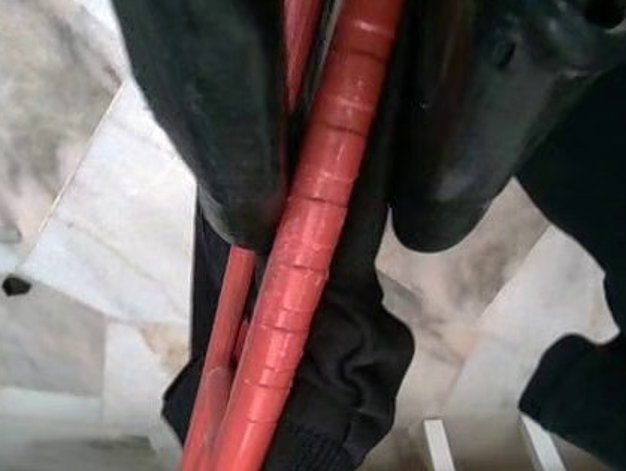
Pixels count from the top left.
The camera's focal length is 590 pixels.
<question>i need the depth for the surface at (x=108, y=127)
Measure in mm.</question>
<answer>822</answer>
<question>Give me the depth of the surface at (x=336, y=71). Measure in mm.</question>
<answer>70</answer>
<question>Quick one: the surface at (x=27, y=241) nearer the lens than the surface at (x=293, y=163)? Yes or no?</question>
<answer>No</answer>
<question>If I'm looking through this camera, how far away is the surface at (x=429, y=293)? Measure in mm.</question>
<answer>959</answer>
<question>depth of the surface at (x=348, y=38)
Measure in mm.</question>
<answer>70</answer>
